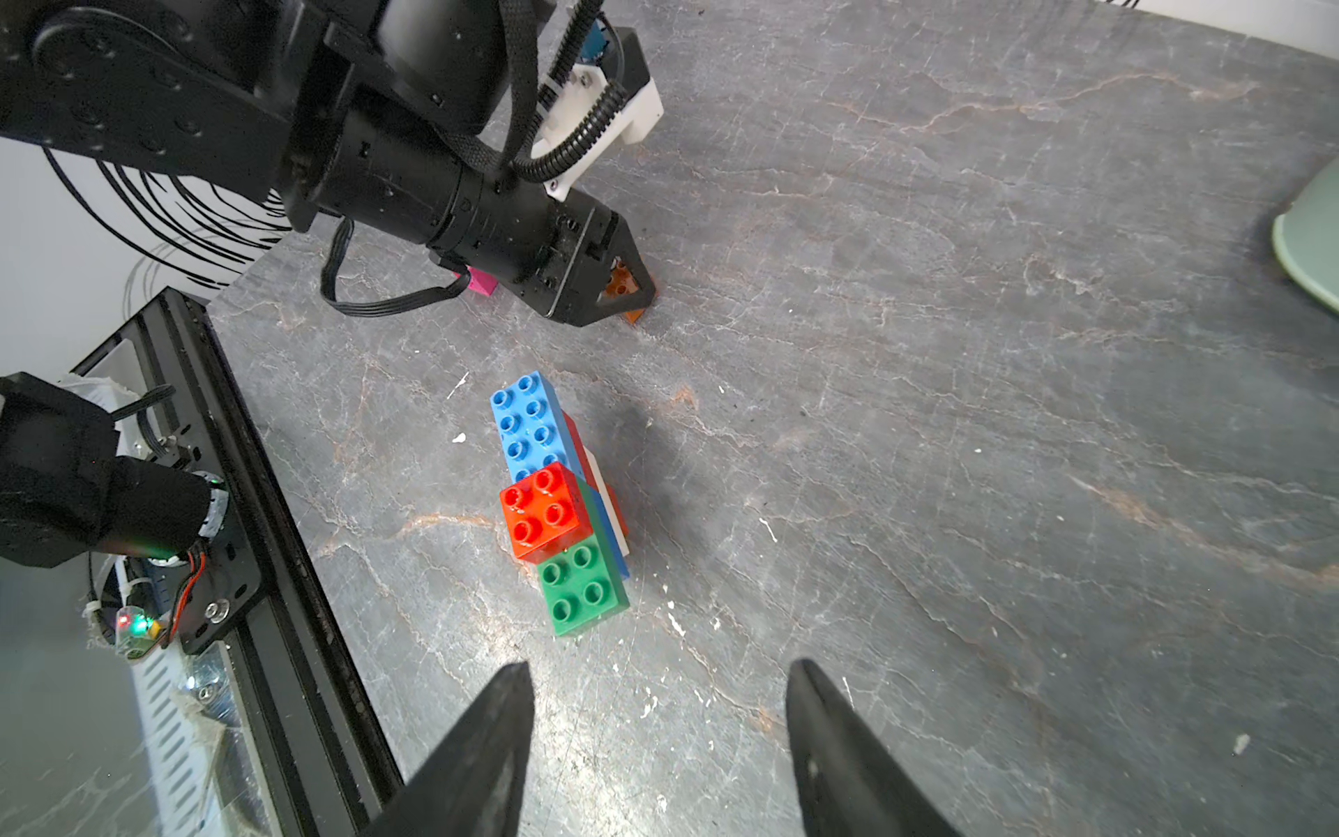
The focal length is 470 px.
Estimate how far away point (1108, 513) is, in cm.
23.7
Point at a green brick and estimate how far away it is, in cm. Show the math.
Location: (579, 577)
Edges: (545, 595), (616, 568)
Apparent span = √((616 − 545)² + (595 − 568)²) = 76 px
True span ≈ 3.4 cm
Depth = focal length × true span ÷ apparent span = 470 × 3.4 ÷ 76 = 21.0 cm
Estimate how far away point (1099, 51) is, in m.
0.341
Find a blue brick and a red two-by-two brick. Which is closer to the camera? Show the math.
Blue brick: at (527, 411), depth ≈ 25.0 cm
Red two-by-two brick: at (546, 513), depth ≈ 20.4 cm
Compare the depths: 20.4 < 25.0
Closer: red two-by-two brick
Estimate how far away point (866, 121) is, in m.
0.372
